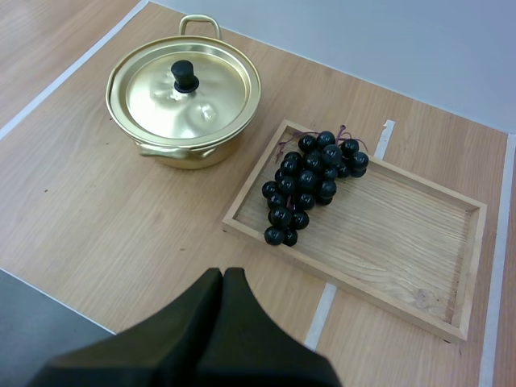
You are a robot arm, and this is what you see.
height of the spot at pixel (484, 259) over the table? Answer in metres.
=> roughly 0.000 m
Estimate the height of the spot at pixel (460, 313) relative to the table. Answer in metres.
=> roughly 0.022 m
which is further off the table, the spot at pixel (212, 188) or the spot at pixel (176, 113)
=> the spot at pixel (176, 113)
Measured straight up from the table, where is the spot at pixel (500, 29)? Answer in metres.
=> roughly 0.101 m
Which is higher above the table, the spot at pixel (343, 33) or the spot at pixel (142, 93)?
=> the spot at pixel (142, 93)
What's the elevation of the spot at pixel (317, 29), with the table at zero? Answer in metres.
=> roughly 0.029 m
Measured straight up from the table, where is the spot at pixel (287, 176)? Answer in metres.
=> roughly 0.052 m
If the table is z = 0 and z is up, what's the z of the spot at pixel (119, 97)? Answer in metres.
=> roughly 0.072 m
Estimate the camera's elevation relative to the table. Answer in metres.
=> roughly 0.334 m
